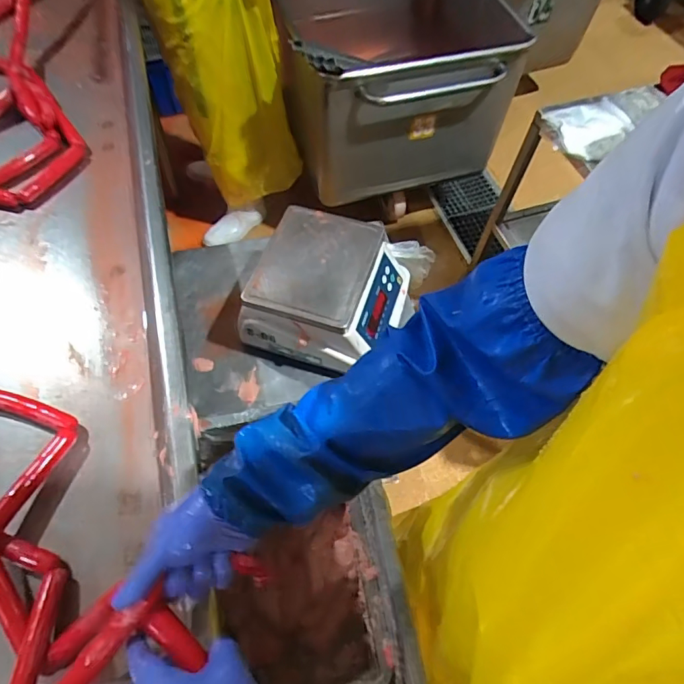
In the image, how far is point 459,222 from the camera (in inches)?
75.15

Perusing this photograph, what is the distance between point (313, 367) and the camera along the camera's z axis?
32.65 inches

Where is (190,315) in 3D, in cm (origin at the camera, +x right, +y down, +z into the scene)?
(-28.0, -4.9, 89.2)

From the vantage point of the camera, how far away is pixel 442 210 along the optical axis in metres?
1.931

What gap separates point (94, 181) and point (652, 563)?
2.982 feet

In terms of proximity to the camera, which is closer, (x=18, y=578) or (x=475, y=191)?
(x=18, y=578)

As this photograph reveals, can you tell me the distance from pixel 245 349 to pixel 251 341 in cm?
3.9

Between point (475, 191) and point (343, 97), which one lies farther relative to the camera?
point (475, 191)

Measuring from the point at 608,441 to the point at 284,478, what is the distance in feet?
0.888

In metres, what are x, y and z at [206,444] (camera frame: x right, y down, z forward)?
(-0.206, 0.155, 0.733)

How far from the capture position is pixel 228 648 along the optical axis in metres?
0.397

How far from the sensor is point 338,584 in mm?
793

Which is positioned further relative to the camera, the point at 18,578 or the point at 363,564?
the point at 363,564

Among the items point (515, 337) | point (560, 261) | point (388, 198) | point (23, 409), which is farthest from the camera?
point (388, 198)

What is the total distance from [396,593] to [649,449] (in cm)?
46.5

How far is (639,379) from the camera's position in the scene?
22.4 centimetres

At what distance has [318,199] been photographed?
1.694 meters

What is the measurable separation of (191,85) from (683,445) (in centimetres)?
153.7

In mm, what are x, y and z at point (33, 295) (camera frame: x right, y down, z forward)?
(-460, -69, 719)

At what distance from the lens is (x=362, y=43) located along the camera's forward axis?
1.781m

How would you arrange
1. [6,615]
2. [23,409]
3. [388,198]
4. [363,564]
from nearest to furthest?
1. [6,615]
2. [23,409]
3. [363,564]
4. [388,198]

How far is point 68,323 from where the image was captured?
2.287 feet

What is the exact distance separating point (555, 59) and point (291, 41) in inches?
60.18
